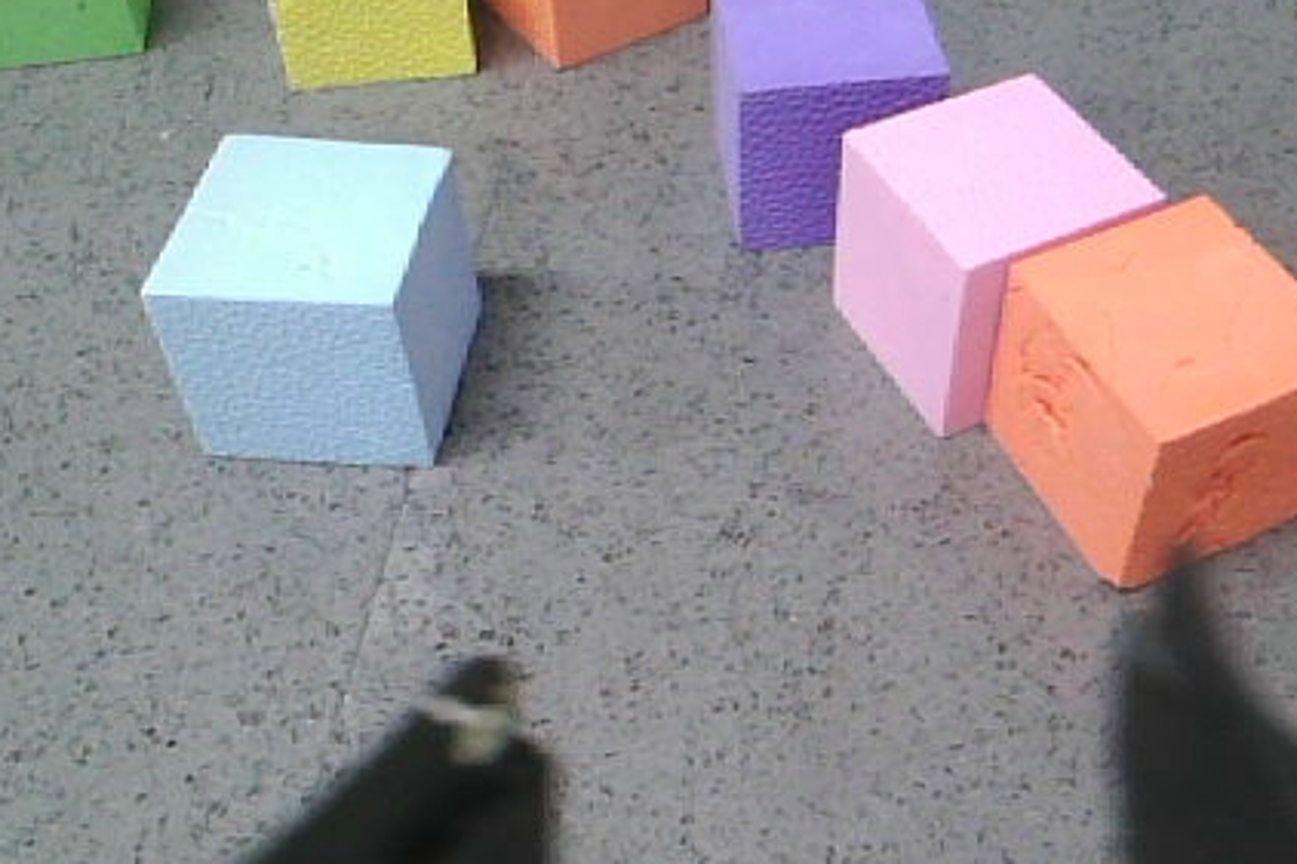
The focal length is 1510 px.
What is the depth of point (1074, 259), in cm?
36.2
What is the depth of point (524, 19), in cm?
52.0
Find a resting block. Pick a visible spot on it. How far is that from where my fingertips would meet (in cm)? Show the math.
Where the fingertips would meet: pixel (831, 754), depth ≈ 11.7 cm
Resting block: pixel (315, 296), depth ≈ 35.3 cm
Ahead = object depth - fingertip depth = 35.3 - 11.7 = 23.6 cm
Right of the fingertips ≈ -11.4 cm
Down from the fingertips ≈ -4.2 cm
Total distance = √(ahead² + right² + down²) = √(23.6² + (-11.4)² + (-4.2)²) = 26.5 cm
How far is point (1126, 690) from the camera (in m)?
0.108
